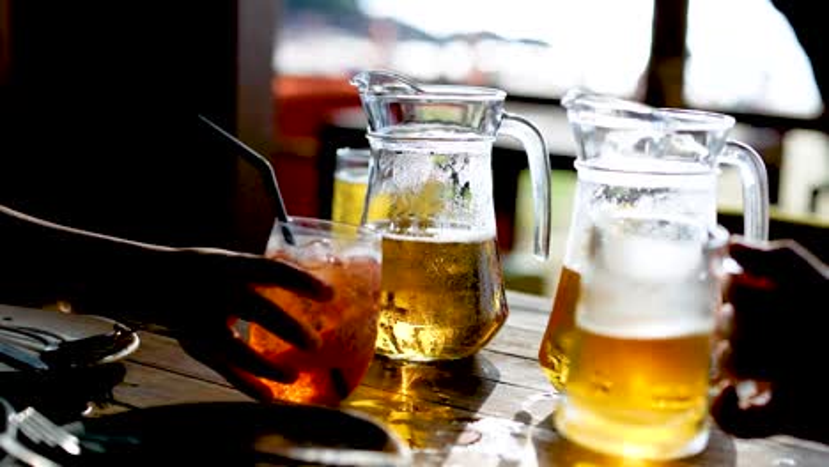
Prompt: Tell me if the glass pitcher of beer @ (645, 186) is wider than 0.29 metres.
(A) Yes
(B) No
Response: (B)

